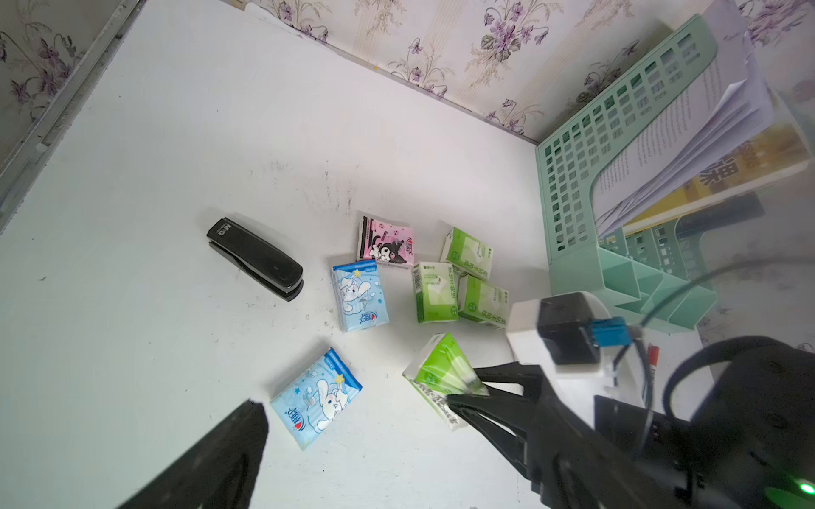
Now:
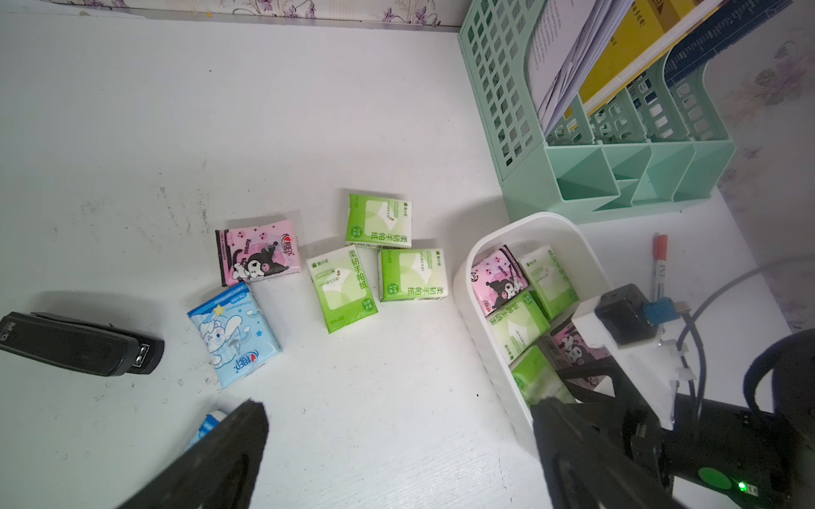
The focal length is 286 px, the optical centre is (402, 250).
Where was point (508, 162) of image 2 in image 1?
[560, 248]
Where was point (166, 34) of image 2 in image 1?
[351, 71]
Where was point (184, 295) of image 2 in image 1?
[324, 254]
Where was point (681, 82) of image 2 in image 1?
[683, 239]
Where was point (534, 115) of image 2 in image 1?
[592, 222]
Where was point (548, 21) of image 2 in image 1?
[618, 167]
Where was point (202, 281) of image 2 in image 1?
[339, 249]
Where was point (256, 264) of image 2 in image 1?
[387, 250]
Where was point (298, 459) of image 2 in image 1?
[376, 412]
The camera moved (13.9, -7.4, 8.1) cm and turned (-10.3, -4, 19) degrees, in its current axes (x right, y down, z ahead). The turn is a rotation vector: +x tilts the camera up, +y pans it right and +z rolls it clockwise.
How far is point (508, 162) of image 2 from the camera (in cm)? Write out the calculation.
In image 1: (560, 248)
Lens distortion: small
Corrected for the turn = (560, 248) rotated by (10.3, 4, -19) degrees = (574, 136)
Parallax in x = 574 - 508 = 66 px
Pixels from centre = 574 - 402 = 172 px
Depth = (focal length * move right - pixels from centre * move ahead) / parallax = (286 * 13.9 - 172 * 8.1) / 66 = (3975.4 - 1393.2) / 66 = 2582.2 / 66 = 39.1 cm
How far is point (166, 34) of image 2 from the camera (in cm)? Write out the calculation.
In image 1: (351, 71)
Lens distortion: small, but non-square pixels can throw off triangulation
Estimated depth ≈ 35.7 cm
